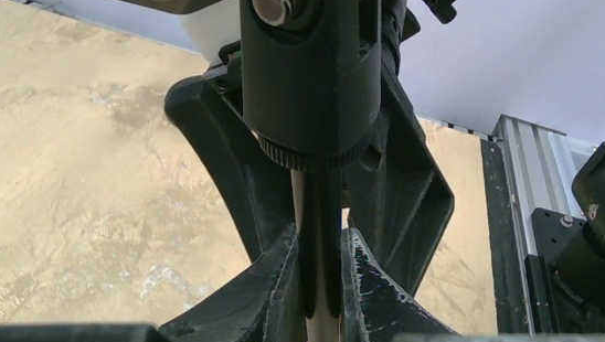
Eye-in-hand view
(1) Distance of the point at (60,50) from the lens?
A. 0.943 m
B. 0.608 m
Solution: B
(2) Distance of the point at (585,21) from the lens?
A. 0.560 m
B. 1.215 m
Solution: A
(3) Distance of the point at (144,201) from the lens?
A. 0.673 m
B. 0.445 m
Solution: B
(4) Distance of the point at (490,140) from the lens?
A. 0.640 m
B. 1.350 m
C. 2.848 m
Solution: A
